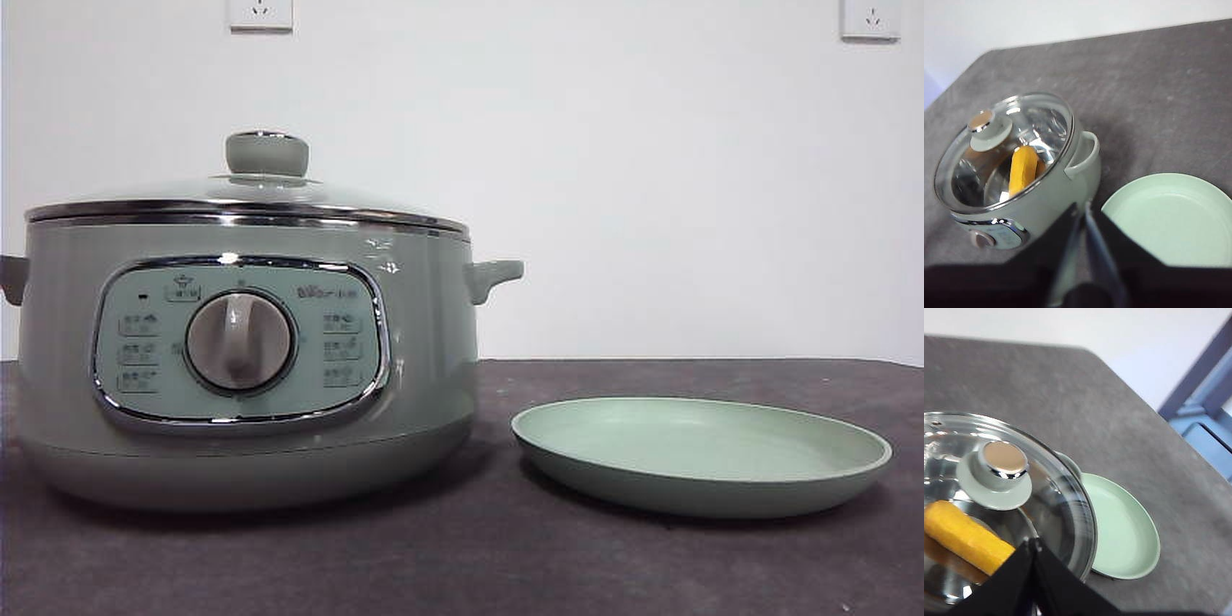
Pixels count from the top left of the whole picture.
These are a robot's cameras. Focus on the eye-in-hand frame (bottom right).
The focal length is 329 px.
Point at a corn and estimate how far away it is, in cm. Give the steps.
Pixel: (968, 537)
Edges: (954, 553), (976, 520)
Size in pixels = √((976 - 954)² + (553 - 520)²) = 40 px
True size ≈ 4.1 cm
Depth = focal length · true size / size in pixels = 329 · 4.1 / 40 = 33.7 cm
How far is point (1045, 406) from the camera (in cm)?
74.7
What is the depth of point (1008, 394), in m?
0.723
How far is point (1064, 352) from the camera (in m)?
0.993
